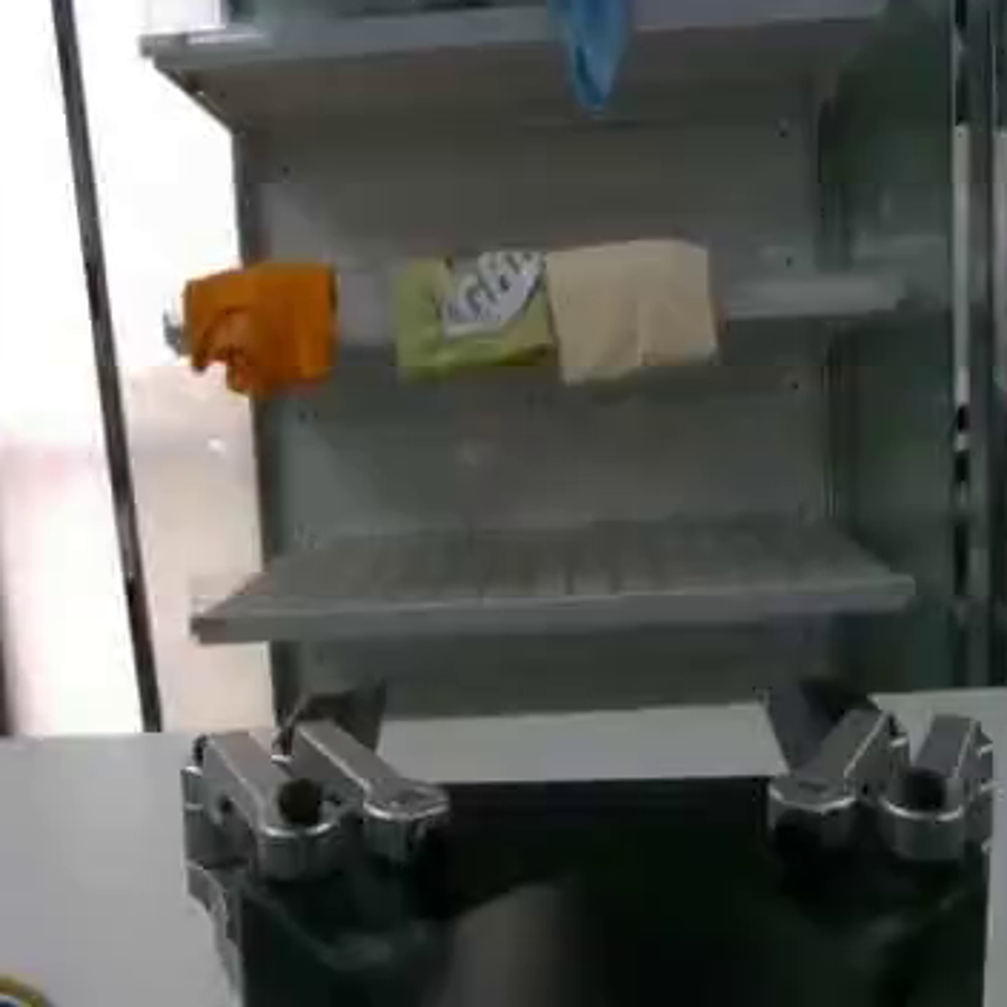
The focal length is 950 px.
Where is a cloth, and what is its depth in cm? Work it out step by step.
Location: (625, 287)
Endpoints: (554, 319), (710, 300)
Size in pixels = √((710 − 554)² + (319 − 300)²) = 157 px
Real size ≈ 18.4 cm
Distance from the camera = focal length × real size ÷ size in pixels = 950 × 18.4 ÷ 157 = 111.3 cm
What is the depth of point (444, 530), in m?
1.54
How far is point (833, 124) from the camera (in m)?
1.39
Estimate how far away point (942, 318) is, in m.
1.04
